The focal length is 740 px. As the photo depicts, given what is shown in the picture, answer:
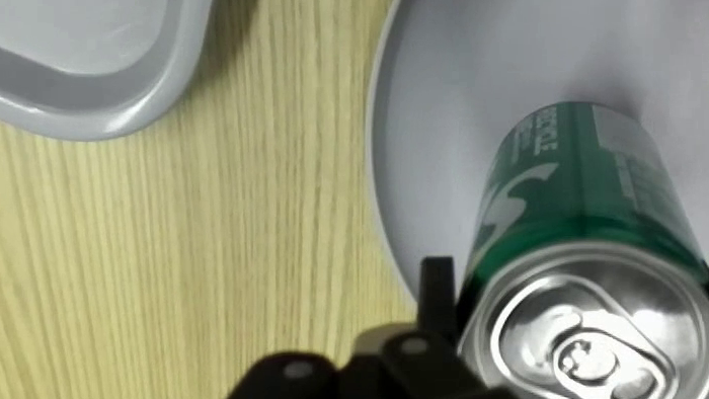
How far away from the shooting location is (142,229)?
1.044 ft

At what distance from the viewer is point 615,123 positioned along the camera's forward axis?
0.686ft

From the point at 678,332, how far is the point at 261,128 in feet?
0.604

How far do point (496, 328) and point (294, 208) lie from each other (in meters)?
0.161

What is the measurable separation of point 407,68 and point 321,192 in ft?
0.216

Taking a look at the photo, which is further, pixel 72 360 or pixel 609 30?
pixel 72 360

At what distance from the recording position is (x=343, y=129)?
0.913 ft

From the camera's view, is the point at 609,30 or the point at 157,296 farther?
the point at 157,296

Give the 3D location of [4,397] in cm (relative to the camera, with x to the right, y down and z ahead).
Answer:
(-16.7, 9.6, 38.0)

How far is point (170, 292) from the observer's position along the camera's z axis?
1.082 feet

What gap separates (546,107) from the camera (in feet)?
0.757

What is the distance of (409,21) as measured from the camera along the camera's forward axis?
0.242 m

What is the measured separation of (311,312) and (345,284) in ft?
0.074

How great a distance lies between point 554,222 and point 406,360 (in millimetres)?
52

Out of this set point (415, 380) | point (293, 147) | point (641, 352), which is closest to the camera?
point (415, 380)

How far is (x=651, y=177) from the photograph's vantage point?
0.174 m

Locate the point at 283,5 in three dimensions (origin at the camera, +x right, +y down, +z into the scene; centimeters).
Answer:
(-2.4, -6.7, 26.3)

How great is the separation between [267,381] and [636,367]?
0.075 m

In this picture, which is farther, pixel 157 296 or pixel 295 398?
pixel 157 296

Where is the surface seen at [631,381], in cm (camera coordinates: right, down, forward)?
(5.6, 3.7, 14.4)

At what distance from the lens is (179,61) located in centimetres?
26.1

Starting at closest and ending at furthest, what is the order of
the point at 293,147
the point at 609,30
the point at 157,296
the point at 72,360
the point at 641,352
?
the point at 641,352 → the point at 609,30 → the point at 293,147 → the point at 157,296 → the point at 72,360

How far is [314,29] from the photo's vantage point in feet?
0.867
